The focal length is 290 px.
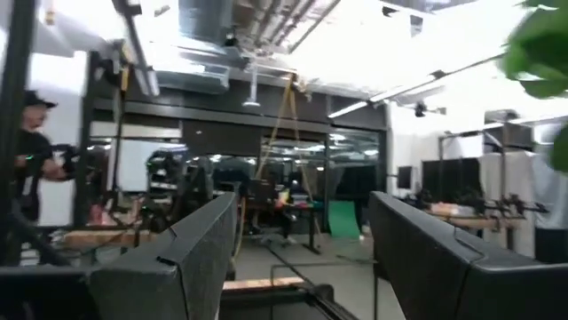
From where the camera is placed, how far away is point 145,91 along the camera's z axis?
409.0cm

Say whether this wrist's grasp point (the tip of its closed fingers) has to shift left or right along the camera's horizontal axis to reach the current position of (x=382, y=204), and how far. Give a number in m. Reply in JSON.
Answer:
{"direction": "right", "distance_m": 0.022}

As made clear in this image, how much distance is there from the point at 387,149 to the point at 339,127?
0.884 meters

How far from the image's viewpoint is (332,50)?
4.063 metres

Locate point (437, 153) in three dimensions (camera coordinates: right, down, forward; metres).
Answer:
(2.469, -0.085, 4.571)

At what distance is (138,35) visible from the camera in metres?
3.038

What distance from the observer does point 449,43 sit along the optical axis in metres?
3.781

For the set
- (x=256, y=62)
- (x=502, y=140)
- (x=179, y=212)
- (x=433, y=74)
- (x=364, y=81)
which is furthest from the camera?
(x=364, y=81)

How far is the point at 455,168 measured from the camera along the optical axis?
11.469ft

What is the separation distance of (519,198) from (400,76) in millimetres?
2532

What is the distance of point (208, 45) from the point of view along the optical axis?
12.282 feet

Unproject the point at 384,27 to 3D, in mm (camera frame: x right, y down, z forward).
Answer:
(1270, -1633, 3574)

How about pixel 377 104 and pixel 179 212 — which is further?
pixel 377 104

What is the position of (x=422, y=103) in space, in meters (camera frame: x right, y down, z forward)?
(2.301, -0.902, 4.721)

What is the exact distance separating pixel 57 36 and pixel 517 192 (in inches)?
191.67

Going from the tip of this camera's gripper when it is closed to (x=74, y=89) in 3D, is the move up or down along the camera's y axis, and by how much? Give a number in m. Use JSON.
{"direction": "up", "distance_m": 0.623}

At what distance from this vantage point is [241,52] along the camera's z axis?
3.848 metres

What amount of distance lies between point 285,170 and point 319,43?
1.959 meters

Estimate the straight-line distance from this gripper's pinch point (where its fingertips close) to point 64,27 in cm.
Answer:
355.2

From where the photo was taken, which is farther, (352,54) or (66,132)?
(352,54)

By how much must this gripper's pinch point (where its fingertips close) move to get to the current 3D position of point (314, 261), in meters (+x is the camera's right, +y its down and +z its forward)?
(0.379, 1.232, 3.401)

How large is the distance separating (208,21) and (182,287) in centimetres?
375.6

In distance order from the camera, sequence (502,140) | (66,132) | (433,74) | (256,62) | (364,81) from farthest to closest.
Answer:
(364,81) → (433,74) → (256,62) → (502,140) → (66,132)

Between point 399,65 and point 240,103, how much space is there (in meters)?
2.541

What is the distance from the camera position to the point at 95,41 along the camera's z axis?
116.00 inches

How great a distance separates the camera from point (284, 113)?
15.860ft

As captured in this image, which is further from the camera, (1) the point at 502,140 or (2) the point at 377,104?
(2) the point at 377,104
